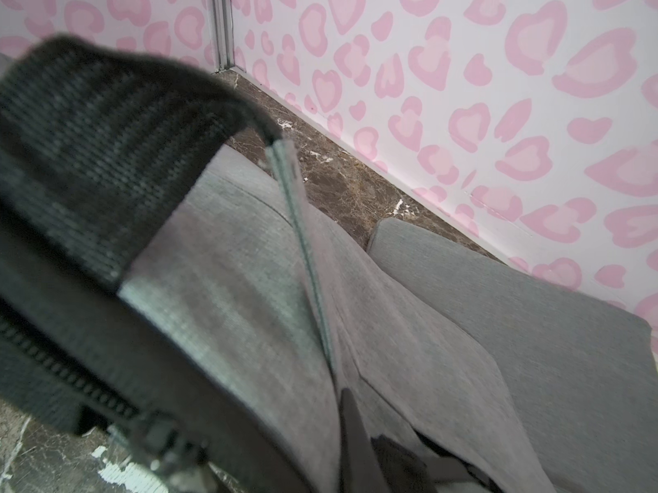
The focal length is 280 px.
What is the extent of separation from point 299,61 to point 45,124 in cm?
58.9

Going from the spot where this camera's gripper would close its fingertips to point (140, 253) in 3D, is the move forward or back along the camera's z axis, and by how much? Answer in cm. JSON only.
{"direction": "back", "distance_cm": 4.3}

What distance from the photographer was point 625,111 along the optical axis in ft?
1.057

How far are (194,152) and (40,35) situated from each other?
2.049 feet

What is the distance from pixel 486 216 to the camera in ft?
1.560

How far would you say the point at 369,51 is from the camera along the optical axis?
1.490 ft

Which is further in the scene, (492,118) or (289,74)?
(289,74)

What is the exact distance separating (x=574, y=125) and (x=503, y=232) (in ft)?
0.546

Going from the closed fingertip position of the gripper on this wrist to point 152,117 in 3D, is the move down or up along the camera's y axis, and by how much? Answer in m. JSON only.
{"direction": "up", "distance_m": 0.075}

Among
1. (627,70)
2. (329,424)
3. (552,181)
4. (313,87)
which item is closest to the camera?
(329,424)

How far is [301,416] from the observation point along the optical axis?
0.061 metres

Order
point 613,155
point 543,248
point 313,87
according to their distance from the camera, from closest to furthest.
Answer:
point 613,155 → point 543,248 → point 313,87

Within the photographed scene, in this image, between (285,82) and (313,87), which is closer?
(313,87)

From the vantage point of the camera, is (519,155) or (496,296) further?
(519,155)

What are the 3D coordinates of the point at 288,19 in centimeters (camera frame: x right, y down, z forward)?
(-7.6, -39.2, 50.9)

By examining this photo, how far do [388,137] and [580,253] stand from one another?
1.092 feet

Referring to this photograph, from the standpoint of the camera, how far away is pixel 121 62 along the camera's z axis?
51 mm

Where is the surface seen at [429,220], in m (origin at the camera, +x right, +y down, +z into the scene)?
(0.168, -0.041, 0.475)

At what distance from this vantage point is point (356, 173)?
503 mm

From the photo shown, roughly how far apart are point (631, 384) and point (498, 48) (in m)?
0.412

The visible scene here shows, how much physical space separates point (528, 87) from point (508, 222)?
0.602ft

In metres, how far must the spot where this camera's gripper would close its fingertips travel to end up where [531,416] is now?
0.332

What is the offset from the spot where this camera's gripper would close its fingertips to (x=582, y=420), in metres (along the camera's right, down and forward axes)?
(0.278, 0.125, 0.219)

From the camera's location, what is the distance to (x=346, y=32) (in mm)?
460

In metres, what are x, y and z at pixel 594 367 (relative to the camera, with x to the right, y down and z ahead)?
(0.318, 0.136, 0.349)

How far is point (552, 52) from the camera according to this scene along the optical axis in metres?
0.333

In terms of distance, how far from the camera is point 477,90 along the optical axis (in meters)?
0.395
